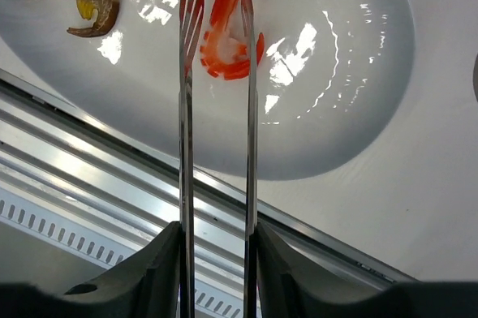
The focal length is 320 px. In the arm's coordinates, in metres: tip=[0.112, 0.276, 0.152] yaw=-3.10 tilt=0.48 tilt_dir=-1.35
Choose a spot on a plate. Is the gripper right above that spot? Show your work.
Plate: pixel (334, 70)
Where the gripper would land: (232, 153)
Offset right in the image ≈ 0.077 m
Offset up in the image ≈ 0.064 m
Image right, in the arm's axes = (cos(yaw), sin(yaw)) = (cos(-3.10), sin(-3.10)) = (-0.999, -0.042)
Image up, in the arm's axes = (-sin(yaw), cos(yaw)) = (0.042, -0.999)
Move = offset right × image right + offset up × image up = 0.077 × (-0.999, -0.042) + 0.064 × (0.042, -0.999) = (-0.074, -0.067) m
Goal = tip + move = (0.112, 0.276) + (-0.074, -0.067) = (0.038, 0.209) m
Length of the move = √((-0.074)² + (-0.067)²) = 0.100 m
Lined up (within 0.02 m)? 0.100 ≥ 0.02, so no
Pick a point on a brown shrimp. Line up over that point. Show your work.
Brown shrimp: pixel (101, 0)
Where the gripper would land: (232, 153)
Offset right in the image ≈ -0.094 m
Offset up in the image ≈ 0.112 m
Image right, in the arm's axes = (cos(yaw), sin(yaw)) = (cos(-3.10), sin(-3.10)) = (-0.999, -0.042)
Image up, in the arm's axes = (-sin(yaw), cos(yaw)) = (0.042, -0.999)
Move = offset right × image right + offset up × image up = -0.094 × (-0.999, -0.042) + 0.112 × (0.042, -0.999) = (0.099, -0.108) m
Goal = tip + move = (0.112, 0.276) + (0.099, -0.108) = (0.211, 0.168) m
Length of the move = √(0.099² + (-0.108)²) = 0.147 m
Lined up before moving (within 0.02 m)? 0.147 ≥ 0.02, so no
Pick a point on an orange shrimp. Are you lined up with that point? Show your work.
Orange shrimp: pixel (219, 45)
Where the gripper would land: (232, 153)
Offset right in the image ≈ -0.011 m
Offset up in the image ≈ 0.082 m
Image right, in the arm's axes = (cos(yaw), sin(yaw)) = (cos(-3.10), sin(-3.10)) = (-0.999, -0.042)
Image up, in the arm's axes = (-sin(yaw), cos(yaw)) = (0.042, -0.999)
Move = offset right × image right + offset up × image up = -0.011 × (-0.999, -0.042) + 0.082 × (0.042, -0.999) = (0.014, -0.081) m
Goal = tip + move = (0.112, 0.276) + (0.014, -0.081) = (0.126, 0.195) m
Length of the move = √(0.014² + (-0.081)²) = 0.082 m
Lined up (within 0.02 m)? 0.082 ≥ 0.02, so no
